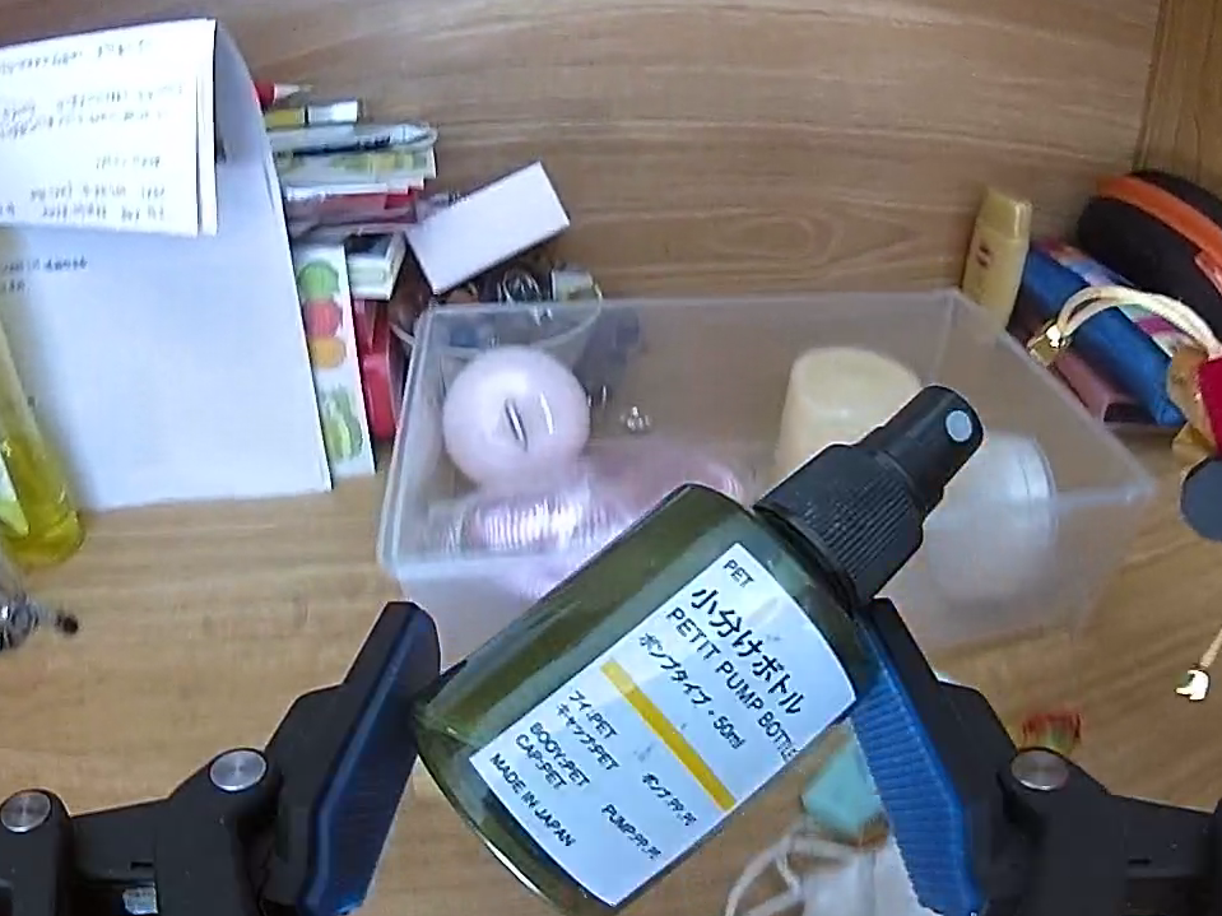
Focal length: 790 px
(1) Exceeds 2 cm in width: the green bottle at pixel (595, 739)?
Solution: yes
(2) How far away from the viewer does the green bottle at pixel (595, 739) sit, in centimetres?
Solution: about 8.6 cm
